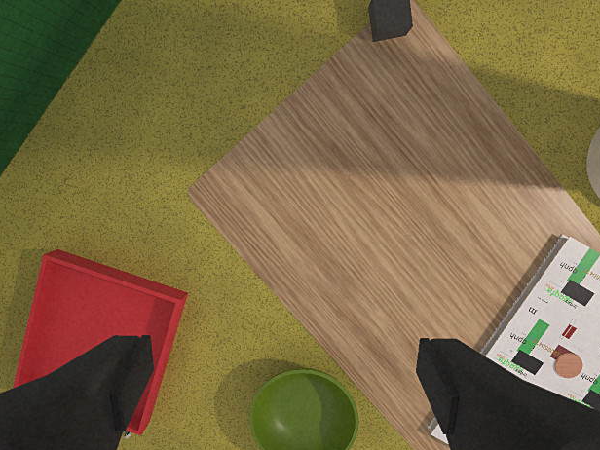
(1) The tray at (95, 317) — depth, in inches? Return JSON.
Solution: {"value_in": 15.6}
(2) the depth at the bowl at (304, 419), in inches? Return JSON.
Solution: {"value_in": 15.9}
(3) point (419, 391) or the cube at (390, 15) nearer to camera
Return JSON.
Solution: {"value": "cube at (390, 15)"}
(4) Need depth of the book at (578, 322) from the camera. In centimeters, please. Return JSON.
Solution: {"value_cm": 37.5}
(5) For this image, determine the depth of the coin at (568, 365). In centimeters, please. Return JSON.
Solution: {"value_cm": 37.8}
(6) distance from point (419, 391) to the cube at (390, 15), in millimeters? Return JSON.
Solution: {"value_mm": 307}
